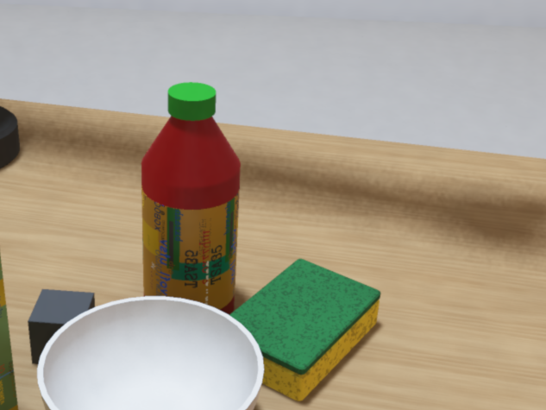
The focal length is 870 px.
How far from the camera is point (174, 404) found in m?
0.527

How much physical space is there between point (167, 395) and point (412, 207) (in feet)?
1.037

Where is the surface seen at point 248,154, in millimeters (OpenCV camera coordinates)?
(-23, -48, 831)

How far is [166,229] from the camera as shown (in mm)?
554

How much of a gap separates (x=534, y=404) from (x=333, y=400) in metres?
0.126

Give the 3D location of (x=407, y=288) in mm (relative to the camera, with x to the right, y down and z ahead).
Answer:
(100, 62, 655)

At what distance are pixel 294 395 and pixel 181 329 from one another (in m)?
0.081

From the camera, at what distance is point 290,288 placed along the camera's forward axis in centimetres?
59.7

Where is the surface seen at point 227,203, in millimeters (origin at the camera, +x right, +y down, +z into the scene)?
(-29, -1, 555)

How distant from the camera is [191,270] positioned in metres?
0.567

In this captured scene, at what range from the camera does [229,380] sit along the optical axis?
524 mm

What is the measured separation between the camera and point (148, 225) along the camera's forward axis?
564mm

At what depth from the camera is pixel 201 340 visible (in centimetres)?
54.0

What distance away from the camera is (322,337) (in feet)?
1.818

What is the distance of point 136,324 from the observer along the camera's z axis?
0.541 m

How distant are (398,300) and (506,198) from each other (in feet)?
0.660
